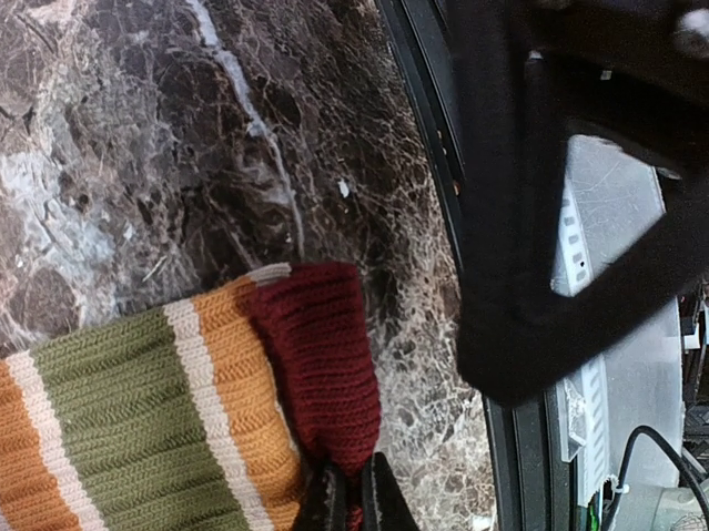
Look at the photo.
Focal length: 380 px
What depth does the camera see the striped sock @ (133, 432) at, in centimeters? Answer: Maybe 6.7 centimeters.
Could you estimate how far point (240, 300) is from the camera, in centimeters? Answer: Roughly 8.4 centimeters.
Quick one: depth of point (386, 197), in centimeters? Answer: Somewhere near 12.4 centimeters.
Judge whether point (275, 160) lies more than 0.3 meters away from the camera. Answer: Nope
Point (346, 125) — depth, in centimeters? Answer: 12.0 centimeters.
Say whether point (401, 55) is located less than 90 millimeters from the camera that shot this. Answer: Nope
